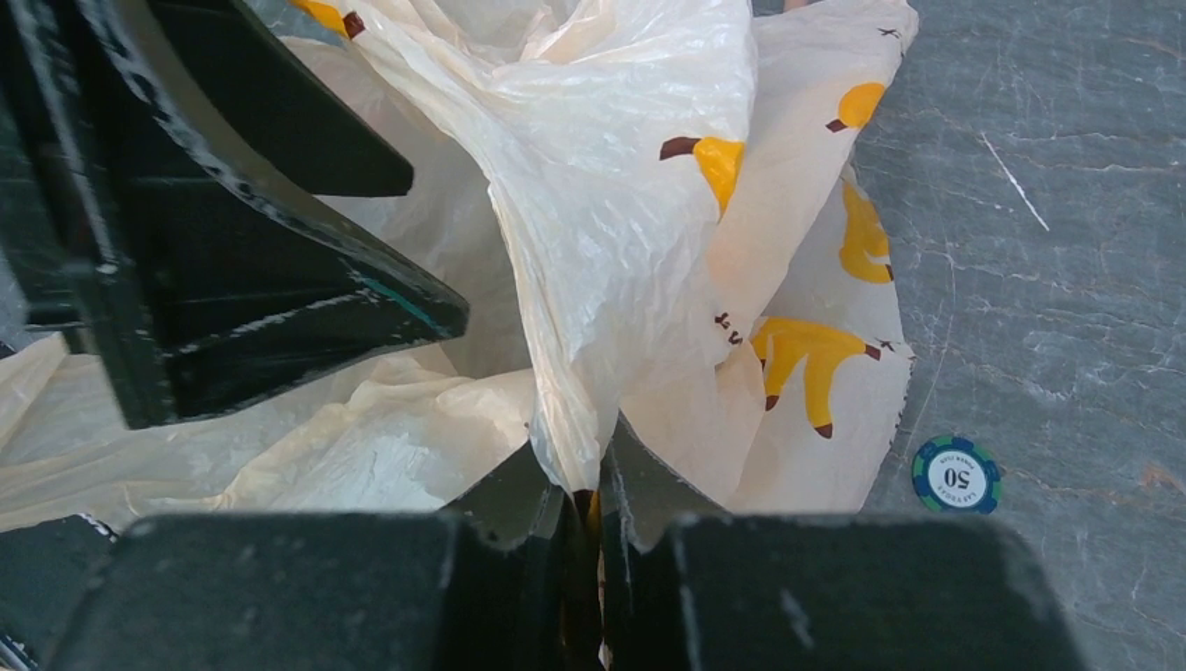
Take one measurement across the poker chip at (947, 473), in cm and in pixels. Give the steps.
Actual size ≈ 4.1 cm
Edges: (912, 471), (1000, 477)
Size in the image = √((1000 - 912)² + (477 - 471)²) = 88 px
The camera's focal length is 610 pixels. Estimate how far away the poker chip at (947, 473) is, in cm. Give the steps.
Depth = focal length × actual size / size in the image = 610 × 4.1 / 88 = 28.4 cm
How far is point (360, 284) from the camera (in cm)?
15.3
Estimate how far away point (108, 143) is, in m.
0.104
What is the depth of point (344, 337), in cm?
16.3
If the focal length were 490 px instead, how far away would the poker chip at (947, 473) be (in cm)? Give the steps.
Depth = focal length × actual size / size in the image = 490 × 4.1 / 88 = 22.8 cm
